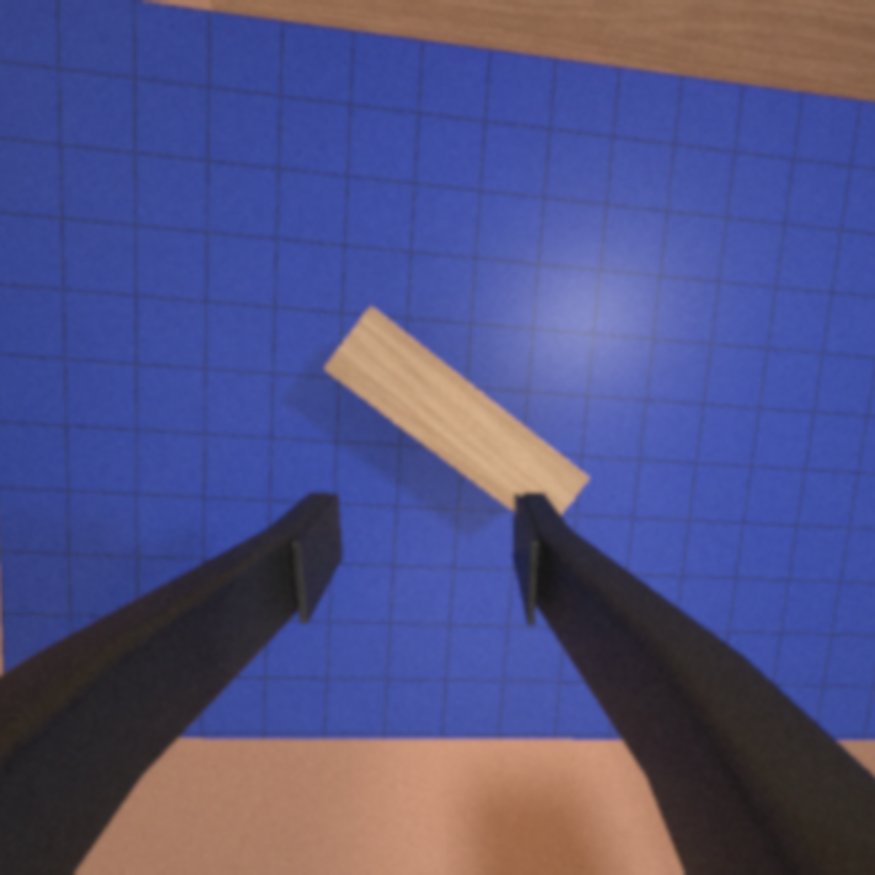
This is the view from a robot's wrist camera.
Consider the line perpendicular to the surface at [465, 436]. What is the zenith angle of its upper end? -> about 0°
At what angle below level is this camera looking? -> about 84°
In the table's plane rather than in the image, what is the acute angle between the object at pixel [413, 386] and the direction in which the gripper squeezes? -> about 38°
